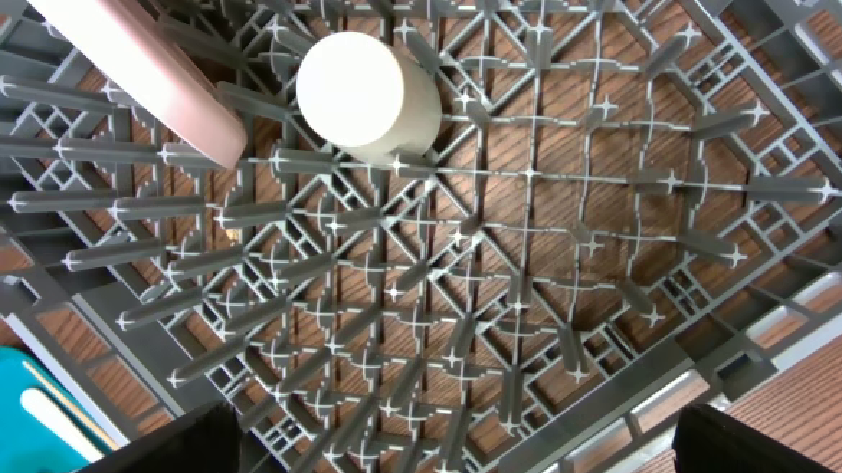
Q1. Distance and direction, both horizontal and vertical, from the gripper's aim to the small white cup @ column 369, row 101?
A1. 4.6 cm to the left / 4.5 cm up.

Q2. Does the TCP fall short of the small white cup @ column 369, row 101 after 12 cm along its heading?
A2. Yes.

